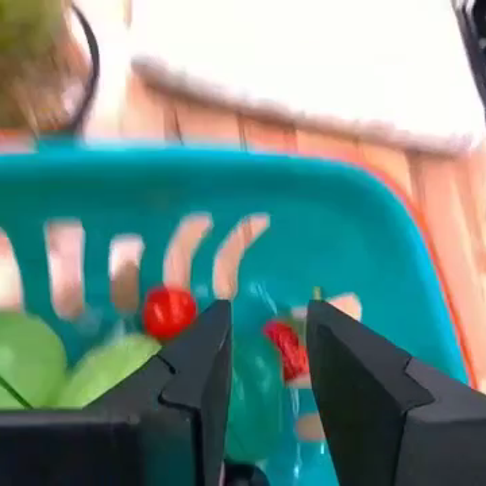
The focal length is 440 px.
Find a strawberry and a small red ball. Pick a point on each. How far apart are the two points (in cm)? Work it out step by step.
Strawberry: at (280, 332), depth ≈ 20.5 cm
Small red ball: at (169, 305), depth ≈ 20.0 cm
Gap in the image plane ≈ 5.3 cm
Depth gap = 20.5 − 20.0 = 0.5 cm
Distance = √(gap in the image plane² + depth gap²) = √(5.3² + 0.5²) = 5.3 cm
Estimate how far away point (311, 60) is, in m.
0.283
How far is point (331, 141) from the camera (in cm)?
29.7
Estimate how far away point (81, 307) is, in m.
0.197
